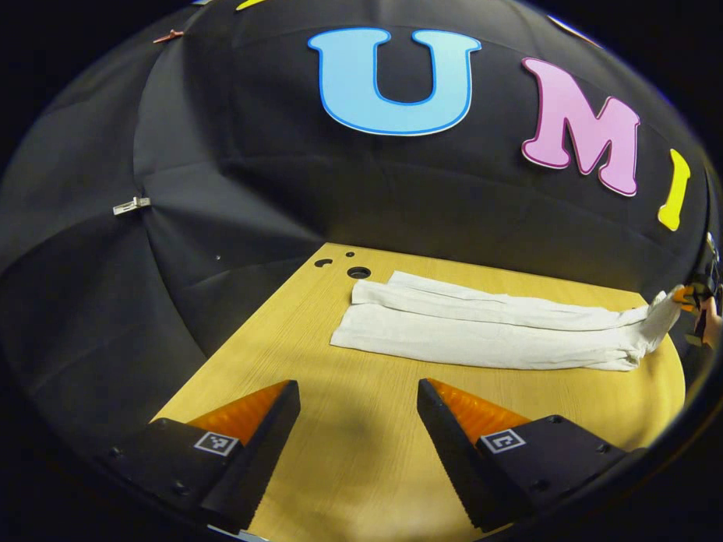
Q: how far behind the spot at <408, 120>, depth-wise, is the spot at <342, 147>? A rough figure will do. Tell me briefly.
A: 0.08 m more distance.
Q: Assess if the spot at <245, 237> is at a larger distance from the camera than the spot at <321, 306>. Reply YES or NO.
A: YES
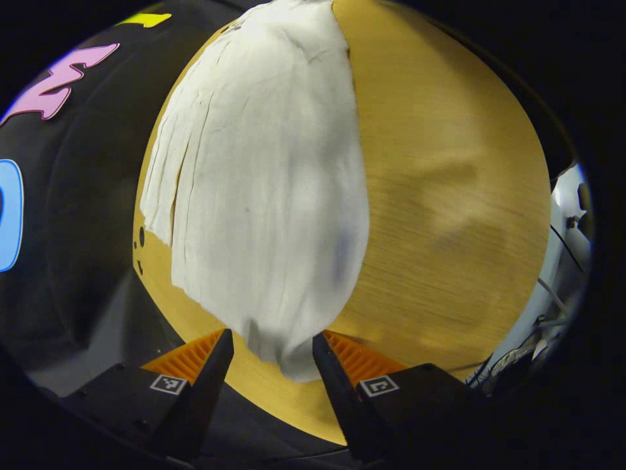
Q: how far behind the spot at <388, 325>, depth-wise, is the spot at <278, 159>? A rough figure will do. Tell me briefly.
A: 0.04 m more distance.
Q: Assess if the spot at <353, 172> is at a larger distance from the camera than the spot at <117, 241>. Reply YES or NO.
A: NO
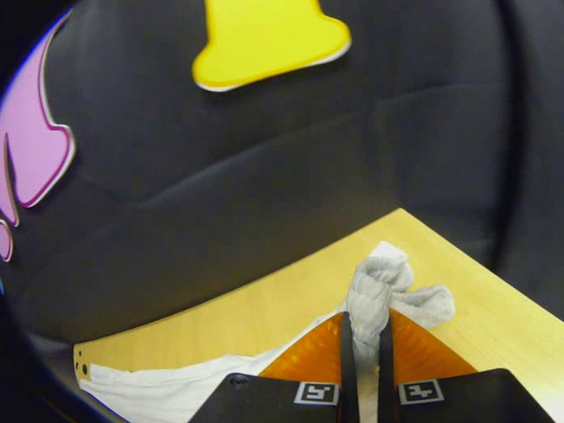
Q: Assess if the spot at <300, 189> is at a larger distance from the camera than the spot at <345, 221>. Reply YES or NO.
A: NO
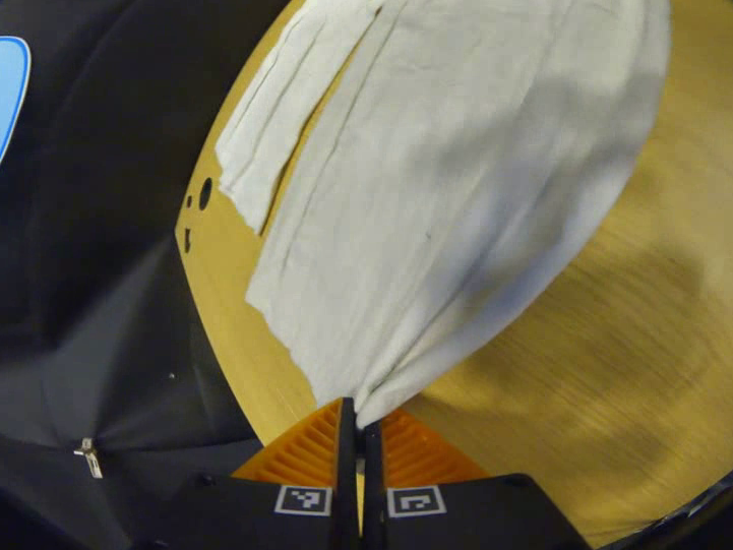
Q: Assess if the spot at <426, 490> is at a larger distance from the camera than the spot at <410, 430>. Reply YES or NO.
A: NO
